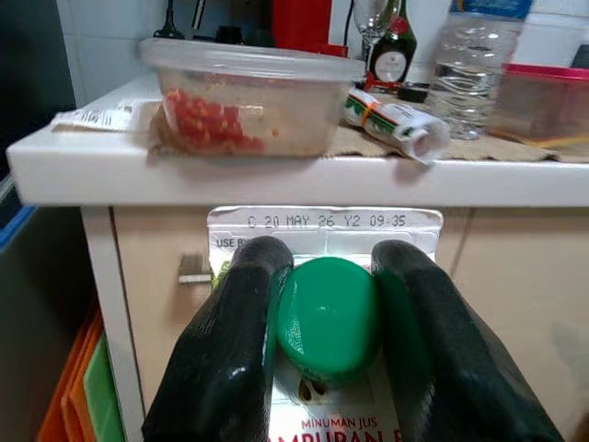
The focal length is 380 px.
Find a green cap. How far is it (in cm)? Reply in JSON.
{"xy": [328, 313], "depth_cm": 8.6}
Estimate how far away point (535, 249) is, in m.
0.349
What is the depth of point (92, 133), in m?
0.251
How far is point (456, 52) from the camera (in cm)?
31.7
